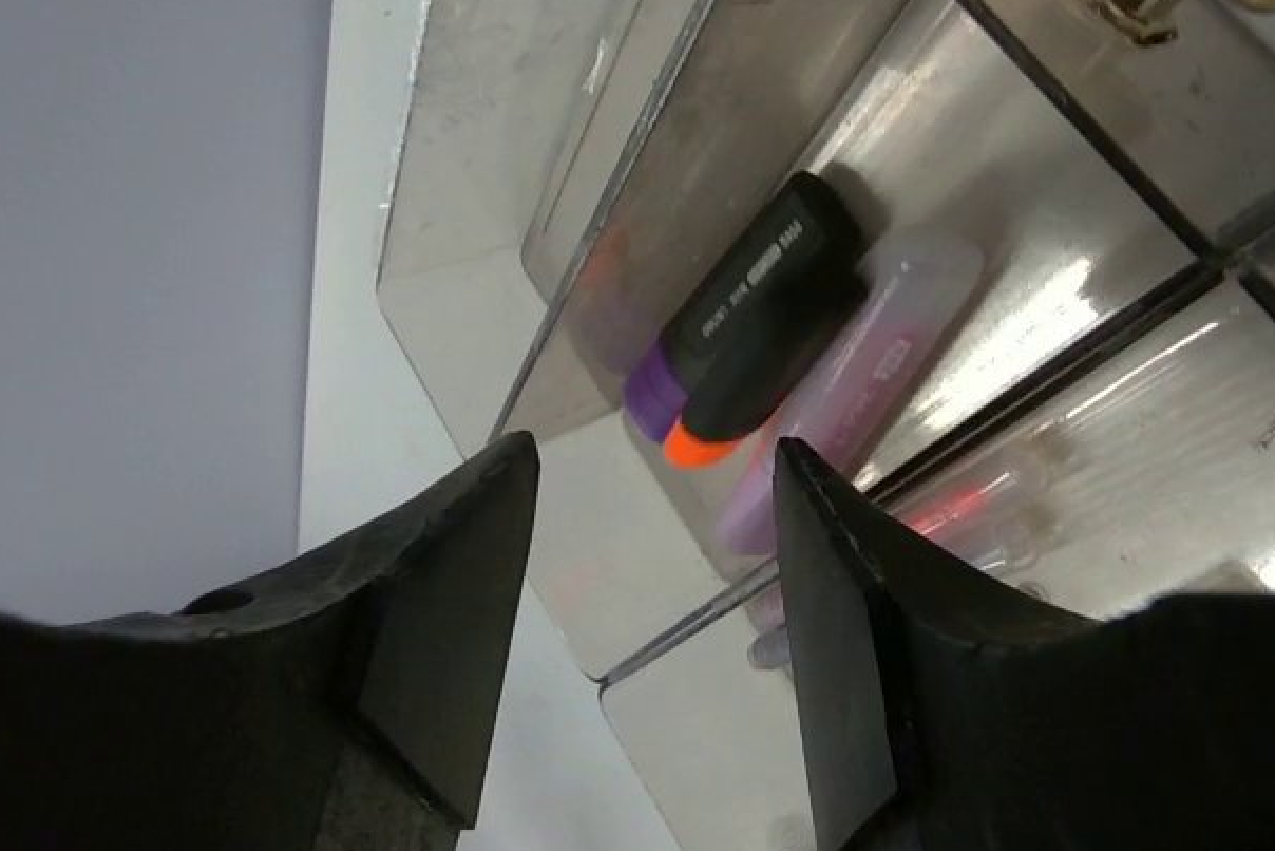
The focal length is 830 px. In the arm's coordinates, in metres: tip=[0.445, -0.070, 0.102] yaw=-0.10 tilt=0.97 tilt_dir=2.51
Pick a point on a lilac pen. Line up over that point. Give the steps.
Lilac pen: pixel (885, 357)
Going straight down, the gripper lands at: (898, 352)
Offset right in the image ~ -0.003 m
Offset up in the image ~ -0.002 m
Image right, in the arm's axes = (cos(yaw), sin(yaw)) = (cos(-0.10), sin(-0.10)) = (0.995, -0.100)
Image up, in the arm's axes = (-sin(yaw), cos(yaw)) = (0.100, 0.995)
Move = offset right * image right + offset up * image up = -0.003 * (0.995, -0.100) + (-0.002) * (0.100, 0.995) = (-0.003, -0.002) m
Target = tip + move = (0.445, -0.070) + (-0.003, -0.002) = (0.442, -0.072) m
Distance to move = sqrt((-0.003)**2 + (-0.002)**2) = 0.004 m
Already lined up (within 0.02 m)? 0.004 < 0.02, so yes
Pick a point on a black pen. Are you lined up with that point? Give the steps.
Black pen: pixel (763, 305)
Going straight down, the gripper lands at: (898, 352)
Offset right in the image ~ -0.032 m
Offset up in the image ~ 0.005 m
Image right, in the arm's axes = (cos(yaw), sin(yaw)) = (cos(-0.10), sin(-0.10)) = (0.995, -0.100)
Image up, in the arm's axes = (-sin(yaw), cos(yaw)) = (0.100, 0.995)
Move = offset right * image right + offset up * image up = -0.032 * (0.995, -0.100) + 0.005 * (0.100, 0.995) = (-0.031, 0.008) m
Target = tip + move = (0.445, -0.070) + (-0.031, 0.008) = (0.414, -0.062) m
Distance to move = sqrt((-0.031)**2 + 0.008**2) = 0.032 m
Lined up (within 0.02 m)? 0.032 >= 0.02, so no
